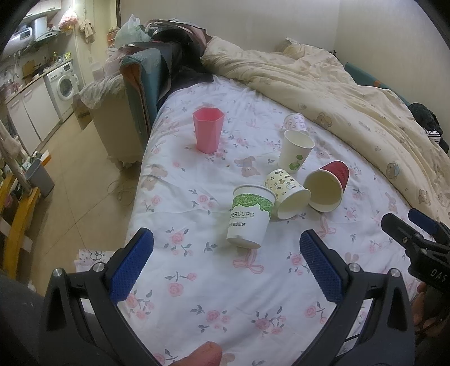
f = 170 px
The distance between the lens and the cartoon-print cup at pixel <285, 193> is 26.5 cm.
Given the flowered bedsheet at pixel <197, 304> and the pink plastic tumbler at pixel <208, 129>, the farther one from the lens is the pink plastic tumbler.
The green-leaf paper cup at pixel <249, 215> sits 23.5 cm from the camera.
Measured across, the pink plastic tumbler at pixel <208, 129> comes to 5.8 cm.
